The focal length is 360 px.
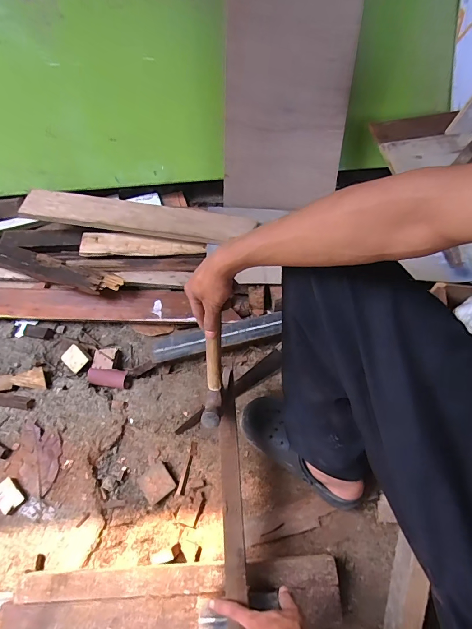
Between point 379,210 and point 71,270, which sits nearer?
point 379,210

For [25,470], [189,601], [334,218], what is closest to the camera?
[334,218]

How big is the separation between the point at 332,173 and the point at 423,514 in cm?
96.8

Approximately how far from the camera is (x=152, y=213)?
0.98 meters

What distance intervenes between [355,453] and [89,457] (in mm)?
540

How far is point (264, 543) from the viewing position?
2.217 feet

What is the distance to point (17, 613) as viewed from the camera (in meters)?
0.59

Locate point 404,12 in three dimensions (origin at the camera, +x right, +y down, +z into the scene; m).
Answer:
(0.489, -0.878, 1.053)

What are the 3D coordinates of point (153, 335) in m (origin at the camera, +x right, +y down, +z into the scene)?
(-0.208, 0.053, 0.910)

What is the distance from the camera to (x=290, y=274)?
467 millimetres

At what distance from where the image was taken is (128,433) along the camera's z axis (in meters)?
0.80

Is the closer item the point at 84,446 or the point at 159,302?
the point at 84,446

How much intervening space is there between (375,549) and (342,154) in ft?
3.28

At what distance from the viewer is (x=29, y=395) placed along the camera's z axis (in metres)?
0.83

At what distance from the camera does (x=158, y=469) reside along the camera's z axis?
0.75 metres

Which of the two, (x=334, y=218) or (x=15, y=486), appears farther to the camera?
(x=15, y=486)

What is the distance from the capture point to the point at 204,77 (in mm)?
977

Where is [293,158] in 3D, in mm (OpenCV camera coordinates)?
(167, -452, 1048)

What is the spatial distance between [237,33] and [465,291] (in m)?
0.82

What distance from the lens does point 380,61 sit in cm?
111.8

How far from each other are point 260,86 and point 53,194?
610 millimetres

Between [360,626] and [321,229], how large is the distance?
682 mm

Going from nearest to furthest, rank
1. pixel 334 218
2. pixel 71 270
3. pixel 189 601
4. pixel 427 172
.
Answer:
pixel 427 172 → pixel 334 218 → pixel 189 601 → pixel 71 270
